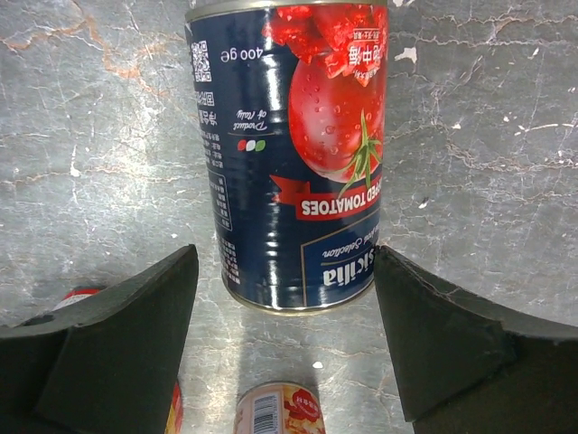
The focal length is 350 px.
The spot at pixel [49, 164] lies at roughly 7 inches from the camera.
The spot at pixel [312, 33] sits 4 inches from the camera.
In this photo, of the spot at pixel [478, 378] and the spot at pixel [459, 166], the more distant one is the spot at pixel [459, 166].
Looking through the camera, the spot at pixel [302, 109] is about 4 inches away.
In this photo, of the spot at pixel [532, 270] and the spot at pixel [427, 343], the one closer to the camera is the spot at pixel [427, 343].
